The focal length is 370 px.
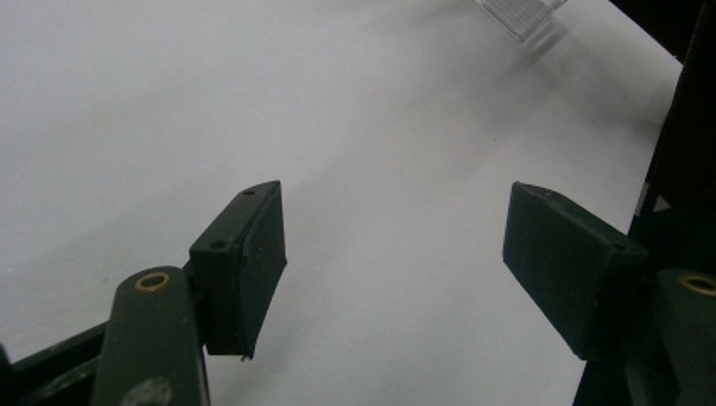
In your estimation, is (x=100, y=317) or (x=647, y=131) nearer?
(x=100, y=317)

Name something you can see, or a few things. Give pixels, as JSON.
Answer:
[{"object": "clear stand", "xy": [519, 16]}]

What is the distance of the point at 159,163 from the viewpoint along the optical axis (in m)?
0.159

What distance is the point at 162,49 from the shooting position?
185 mm

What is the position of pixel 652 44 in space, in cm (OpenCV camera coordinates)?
(35.4, -19.1, 43.8)

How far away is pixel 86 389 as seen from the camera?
0.058 m

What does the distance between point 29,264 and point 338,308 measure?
11.3 centimetres

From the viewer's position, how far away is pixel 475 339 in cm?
17.8

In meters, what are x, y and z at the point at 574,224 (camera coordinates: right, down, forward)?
(0.048, 0.005, 0.080)

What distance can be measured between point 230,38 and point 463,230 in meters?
0.169

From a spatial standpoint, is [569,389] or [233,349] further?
[569,389]

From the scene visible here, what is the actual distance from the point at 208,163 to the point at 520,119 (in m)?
0.222

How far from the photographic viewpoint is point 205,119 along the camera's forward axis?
0.176 meters

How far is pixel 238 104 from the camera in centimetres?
18.7

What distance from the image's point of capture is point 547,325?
198 mm

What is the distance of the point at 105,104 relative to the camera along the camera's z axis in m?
0.161

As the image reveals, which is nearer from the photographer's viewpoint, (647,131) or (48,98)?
(48,98)

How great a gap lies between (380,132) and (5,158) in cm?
16.7
